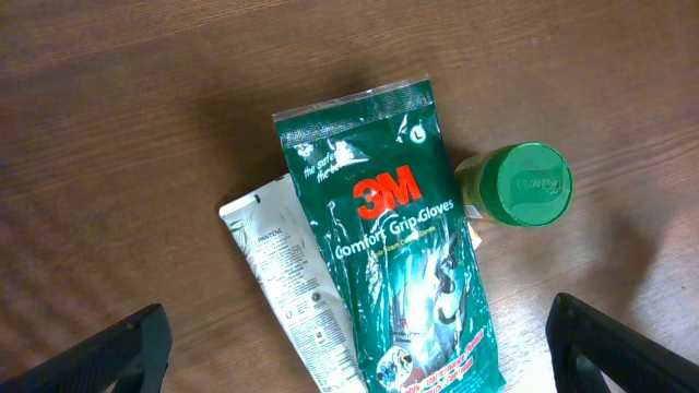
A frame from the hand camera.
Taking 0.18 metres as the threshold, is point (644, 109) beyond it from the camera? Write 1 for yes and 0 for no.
1

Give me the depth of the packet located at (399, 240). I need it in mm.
About 279 millimetres.

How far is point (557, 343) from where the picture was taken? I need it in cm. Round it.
It's roughly 9 centimetres from the lens.

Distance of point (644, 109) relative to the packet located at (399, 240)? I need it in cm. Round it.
Close to 34 centimetres.

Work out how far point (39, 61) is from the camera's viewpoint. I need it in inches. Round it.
Looks like 12 inches.

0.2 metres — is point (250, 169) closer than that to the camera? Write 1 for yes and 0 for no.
0

